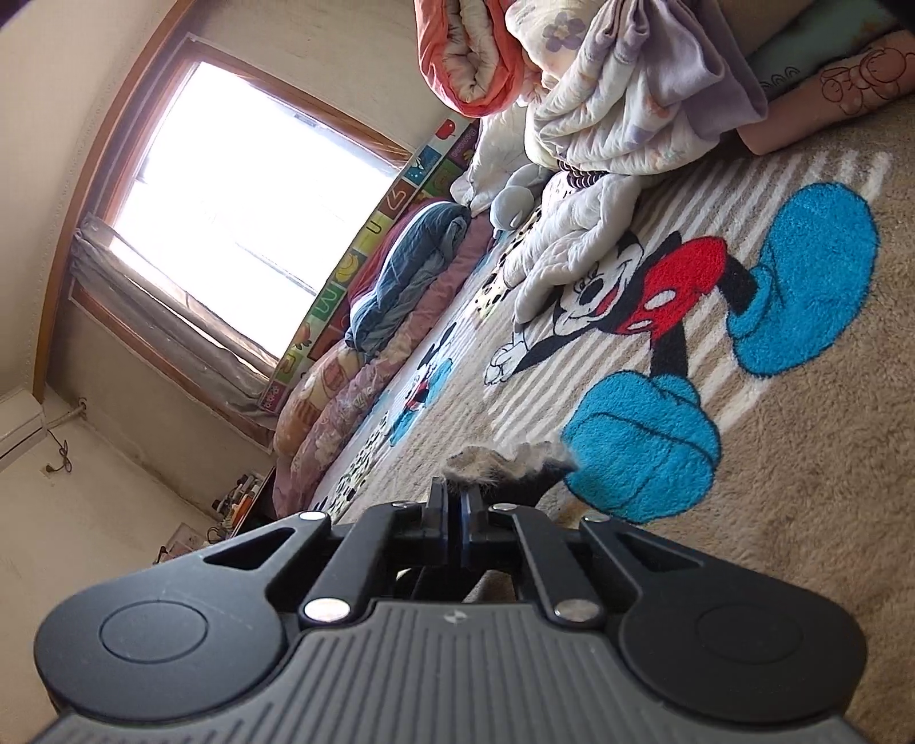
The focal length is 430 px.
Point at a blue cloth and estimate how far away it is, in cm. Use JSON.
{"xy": [424, 249], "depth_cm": 123.5}
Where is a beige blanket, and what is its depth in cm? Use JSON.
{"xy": [786, 460], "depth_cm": 10.4}
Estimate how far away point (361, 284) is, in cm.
160.7
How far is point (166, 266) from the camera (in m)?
1.683
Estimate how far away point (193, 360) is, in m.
1.720
